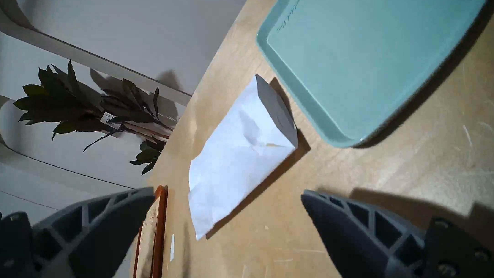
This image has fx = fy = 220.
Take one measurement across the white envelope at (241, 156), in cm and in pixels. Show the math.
Real size ≈ 17.2 cm
Opposite edges: (192, 223), (283, 101)
Apparent size = √((283 − 192)² + (223 − 101)²) = 152 px
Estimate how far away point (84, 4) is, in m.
1.29
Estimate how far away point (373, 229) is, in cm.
6.6
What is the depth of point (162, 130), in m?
1.65
